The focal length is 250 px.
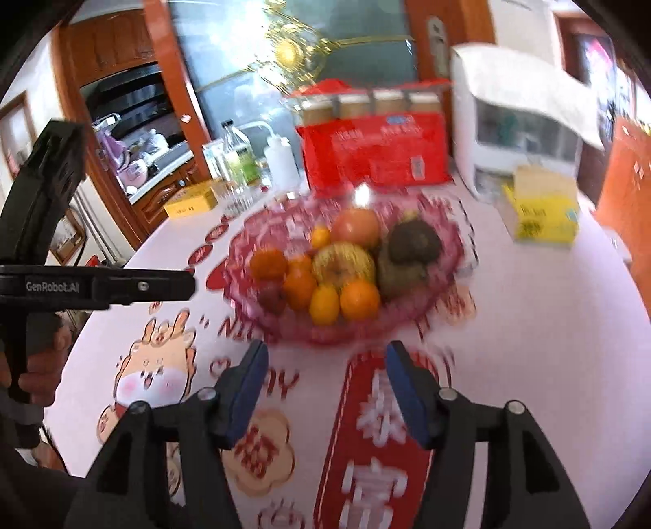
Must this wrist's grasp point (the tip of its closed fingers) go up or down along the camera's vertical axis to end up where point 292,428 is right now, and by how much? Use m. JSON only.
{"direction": "down", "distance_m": 0.105}

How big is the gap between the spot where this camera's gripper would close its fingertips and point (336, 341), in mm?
61

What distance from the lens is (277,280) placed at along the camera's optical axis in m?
0.283

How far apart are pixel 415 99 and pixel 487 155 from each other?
0.165 meters

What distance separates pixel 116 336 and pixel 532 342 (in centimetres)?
64.7

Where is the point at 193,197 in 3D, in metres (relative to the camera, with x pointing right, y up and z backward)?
(-0.356, 0.222, -0.572)

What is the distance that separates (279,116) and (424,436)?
702 millimetres

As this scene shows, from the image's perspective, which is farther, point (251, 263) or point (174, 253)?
point (174, 253)

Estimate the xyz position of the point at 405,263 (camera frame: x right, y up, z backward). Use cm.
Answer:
(7.5, 1.6, -22.9)

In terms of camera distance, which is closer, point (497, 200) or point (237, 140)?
point (497, 200)

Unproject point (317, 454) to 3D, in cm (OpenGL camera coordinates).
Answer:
(-0.8, -15.7, -18.5)

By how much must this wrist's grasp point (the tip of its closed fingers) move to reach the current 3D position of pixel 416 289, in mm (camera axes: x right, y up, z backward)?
(75, 29, -74)

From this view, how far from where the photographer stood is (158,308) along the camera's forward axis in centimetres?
36.5

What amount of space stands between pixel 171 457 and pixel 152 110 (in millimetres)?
2471

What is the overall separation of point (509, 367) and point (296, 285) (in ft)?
0.797

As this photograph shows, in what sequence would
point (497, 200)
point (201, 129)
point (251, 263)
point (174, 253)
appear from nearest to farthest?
point (251, 263) → point (497, 200) → point (174, 253) → point (201, 129)

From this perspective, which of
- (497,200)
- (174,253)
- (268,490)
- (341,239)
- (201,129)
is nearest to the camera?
(268,490)

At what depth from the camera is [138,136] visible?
4.227ft

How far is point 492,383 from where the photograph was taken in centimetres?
19.0

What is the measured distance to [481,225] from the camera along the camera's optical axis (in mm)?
344

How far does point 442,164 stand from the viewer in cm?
41.0

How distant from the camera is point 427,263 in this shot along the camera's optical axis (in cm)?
21.2

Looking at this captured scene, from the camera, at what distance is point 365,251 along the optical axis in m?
0.274

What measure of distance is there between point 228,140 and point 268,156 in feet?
0.443

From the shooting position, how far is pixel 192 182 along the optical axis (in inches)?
59.26

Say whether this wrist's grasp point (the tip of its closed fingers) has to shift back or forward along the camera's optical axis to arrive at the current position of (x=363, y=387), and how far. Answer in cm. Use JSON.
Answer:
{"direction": "forward", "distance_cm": 9.4}

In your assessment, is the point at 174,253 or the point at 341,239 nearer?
the point at 341,239
